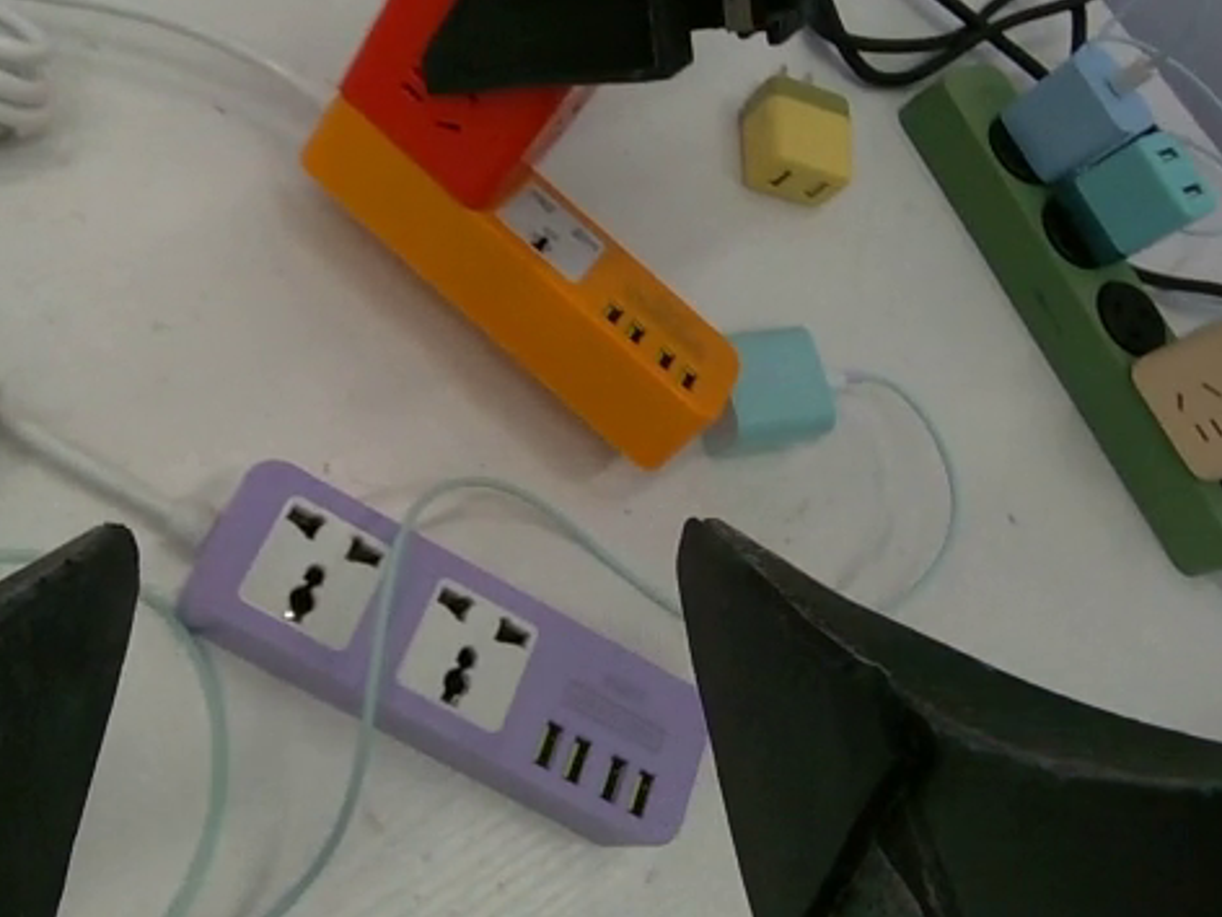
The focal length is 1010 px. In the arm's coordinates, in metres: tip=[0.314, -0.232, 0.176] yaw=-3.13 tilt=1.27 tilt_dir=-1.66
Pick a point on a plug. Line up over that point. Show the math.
Plug: pixel (1210, 382)
Going straight down, the gripper lands at: (259, 670)
Gap right in the picture ≈ 0.358 m
Gap up in the picture ≈ 0.117 m
Picture right, in the arm's axes = (cos(yaw), sin(yaw)) = (cos(-3.13), sin(-3.13)) = (-1.000, -0.012)
Picture up, in the arm's axes = (-sin(yaw), cos(yaw)) = (0.012, -1.000)
Move = gap right × picture right + gap up × picture up = 0.358 × (-1.000, -0.012) + 0.117 × (0.012, -1.000) = (-0.357, -0.121) m
New position = tip + move = (0.314, -0.232) + (-0.357, -0.121) = (-0.043, -0.353) m
Length of the move = √((-0.357)² + (-0.121)²) = 0.377 m
Lined up before moving (within 0.02 m)? 0.377 ≥ 0.02, so no
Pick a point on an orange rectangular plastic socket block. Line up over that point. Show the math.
Orange rectangular plastic socket block: pixel (588, 322)
Going straight down, the gripper lands at: (259, 670)
Gap right in the picture ≈ 0.086 m
Gap up in the picture ≈ 0.101 m
Picture right, in the arm's axes = (cos(yaw), sin(yaw)) = (cos(-3.13), sin(-3.13)) = (-1.000, -0.012)
Picture up, in the arm's axes = (-sin(yaw), cos(yaw)) = (0.012, -1.000)
Move = gap right × picture right + gap up × picture up = 0.086 × (-1.000, -0.012) + 0.101 × (0.012, -1.000) = (-0.085, -0.102) m
New position = tip + move = (0.314, -0.232) + (-0.085, -0.102) = (0.229, -0.334) m
Length of the move = √((-0.085)² + (-0.102)²) = 0.133 m
Lined up before moving (within 0.02 m)? 0.133 ≥ 0.02, so no
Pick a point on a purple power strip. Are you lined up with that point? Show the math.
Purple power strip: pixel (542, 711)
Going straight down, the gripper lands at: (259, 670)
Gap right in the picture ≈ 0.080 m
Gap up in the picture ≈ -0.010 m
Picture right, in the arm's axes = (cos(yaw), sin(yaw)) = (cos(-3.13), sin(-3.13)) = (-1.000, -0.012)
Picture up, in the arm's axes = (-sin(yaw), cos(yaw)) = (0.012, -1.000)
Move = gap right × picture right + gap up × picture up = 0.080 × (-1.000, -0.012) + (-0.010) × (0.012, -1.000) = (-0.080, 0.009) m
New position = tip + move = (0.314, -0.232) + (-0.080, 0.009) = (0.234, -0.223) m
Length of the move = √((-0.080)² + 0.009²) = 0.081 m
Lined up (within 0.02 m)? 0.081 ≥ 0.02, so no
